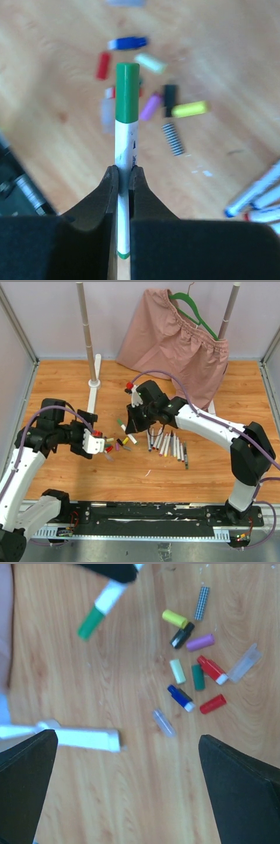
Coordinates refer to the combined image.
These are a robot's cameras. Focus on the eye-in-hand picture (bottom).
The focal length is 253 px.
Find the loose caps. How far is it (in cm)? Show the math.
Location: (198, 676)
Endpoints: (196, 664), (200, 690)
Size in pixels = √((200 − 196)² + (690 − 664)²) = 26 px
Physical size ≈ 3.0 cm
Distance = focal length × physical size ÷ size in pixels = 253 × 3.0 ÷ 26 = 29.2 cm
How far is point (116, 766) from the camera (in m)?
0.421
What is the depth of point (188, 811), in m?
0.351
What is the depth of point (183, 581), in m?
0.296
